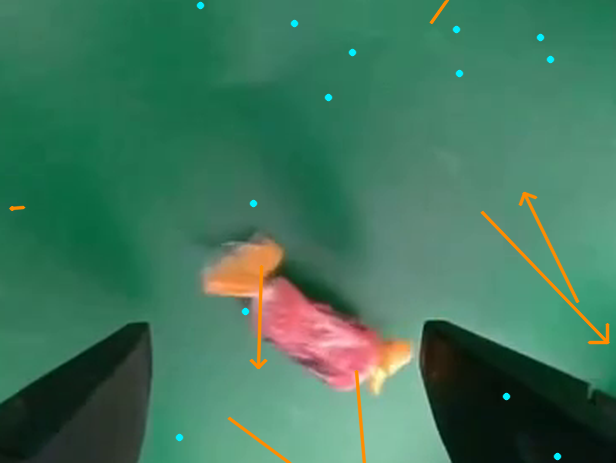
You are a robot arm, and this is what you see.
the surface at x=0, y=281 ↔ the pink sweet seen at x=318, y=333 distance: 2.7 in
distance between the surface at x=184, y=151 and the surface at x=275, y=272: 1.3 in
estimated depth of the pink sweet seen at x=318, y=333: 4.8 in
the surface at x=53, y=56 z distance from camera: 3.6 in
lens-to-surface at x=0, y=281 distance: 4.1 in
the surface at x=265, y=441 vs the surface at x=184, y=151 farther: the surface at x=265, y=441
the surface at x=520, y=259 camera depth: 5.5 in
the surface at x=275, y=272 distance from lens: 4.8 in
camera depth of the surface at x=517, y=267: 5.6 in
